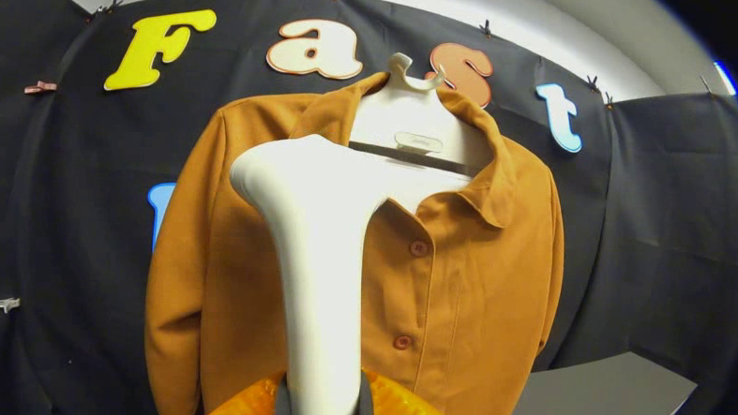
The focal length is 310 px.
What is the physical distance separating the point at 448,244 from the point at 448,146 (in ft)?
0.37

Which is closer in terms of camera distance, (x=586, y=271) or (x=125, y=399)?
(x=125, y=399)

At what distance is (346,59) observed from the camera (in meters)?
0.69

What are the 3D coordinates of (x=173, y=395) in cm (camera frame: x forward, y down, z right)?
(18.4, 19.3, -17.3)

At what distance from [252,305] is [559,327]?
1040 mm

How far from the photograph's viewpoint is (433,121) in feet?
0.99

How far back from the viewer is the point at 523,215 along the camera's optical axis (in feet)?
0.96

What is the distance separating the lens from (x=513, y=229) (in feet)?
0.94

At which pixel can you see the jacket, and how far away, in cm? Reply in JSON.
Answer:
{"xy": [471, 286], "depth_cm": 26.6}

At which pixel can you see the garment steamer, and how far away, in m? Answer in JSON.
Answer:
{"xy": [316, 286], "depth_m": 0.112}

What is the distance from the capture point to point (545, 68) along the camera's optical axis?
849mm

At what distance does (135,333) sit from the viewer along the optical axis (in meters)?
0.49

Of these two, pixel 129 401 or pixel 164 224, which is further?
pixel 129 401

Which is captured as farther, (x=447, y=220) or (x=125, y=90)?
(x=125, y=90)

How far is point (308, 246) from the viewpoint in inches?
4.57

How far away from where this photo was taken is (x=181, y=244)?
0.696 ft

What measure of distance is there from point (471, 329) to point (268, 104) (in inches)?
12.23

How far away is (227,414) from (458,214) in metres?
0.24

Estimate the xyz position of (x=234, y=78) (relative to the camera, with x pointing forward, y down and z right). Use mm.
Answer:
(618, -363, -300)
